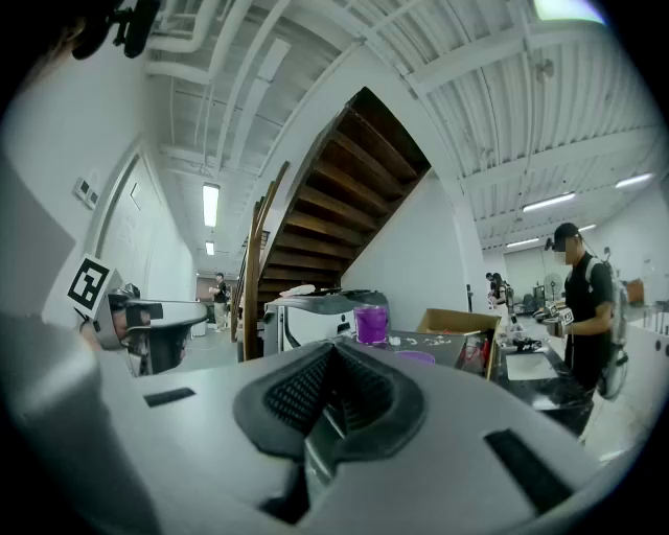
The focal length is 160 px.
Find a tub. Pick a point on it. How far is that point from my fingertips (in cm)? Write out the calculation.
Where the fingertips would meet: at (324, 339), depth ≈ 10.7 cm
Tub: at (370, 324), depth ≈ 68.9 cm
Ahead = object depth − fingertip depth = 68.9 − 10.7 = 58.2 cm
Right of the fingertips ≈ 17.4 cm
Down from the fingertips ≈ 21.9 cm
Distance = √(ahead² + right² + down²) = √(58.2² + 17.4² + 21.9²) = 64.6 cm
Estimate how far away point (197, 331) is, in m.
3.086
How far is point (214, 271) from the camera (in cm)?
414.8
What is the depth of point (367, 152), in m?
1.331
